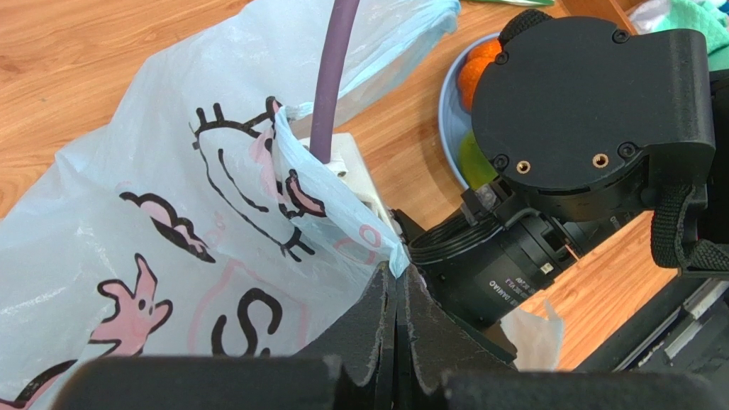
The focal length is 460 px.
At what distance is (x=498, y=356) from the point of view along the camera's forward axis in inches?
8.61

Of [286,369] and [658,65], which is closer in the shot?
[286,369]

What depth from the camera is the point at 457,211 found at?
0.23 metres

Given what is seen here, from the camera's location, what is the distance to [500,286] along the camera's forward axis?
20.6 cm

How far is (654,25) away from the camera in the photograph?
0.44 metres

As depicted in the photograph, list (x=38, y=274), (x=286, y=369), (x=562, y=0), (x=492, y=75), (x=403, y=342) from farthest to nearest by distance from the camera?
(x=562, y=0) → (x=38, y=274) → (x=492, y=75) → (x=403, y=342) → (x=286, y=369)

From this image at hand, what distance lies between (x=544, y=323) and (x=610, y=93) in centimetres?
31.8

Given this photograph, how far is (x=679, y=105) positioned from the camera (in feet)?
0.40

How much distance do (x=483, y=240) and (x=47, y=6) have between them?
0.39 metres

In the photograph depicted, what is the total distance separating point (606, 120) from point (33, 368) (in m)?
0.37

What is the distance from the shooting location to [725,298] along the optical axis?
0.47 m

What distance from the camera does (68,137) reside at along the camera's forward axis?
363 mm

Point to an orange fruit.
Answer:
(479, 64)

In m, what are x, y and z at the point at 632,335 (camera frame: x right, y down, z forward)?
(0.273, 0.132, 0.443)

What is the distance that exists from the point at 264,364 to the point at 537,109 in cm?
12.9

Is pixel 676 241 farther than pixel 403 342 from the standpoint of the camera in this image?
Yes

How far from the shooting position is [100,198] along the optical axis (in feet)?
1.08

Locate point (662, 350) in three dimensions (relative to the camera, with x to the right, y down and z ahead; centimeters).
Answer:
(30.2, 14.7, 43.7)
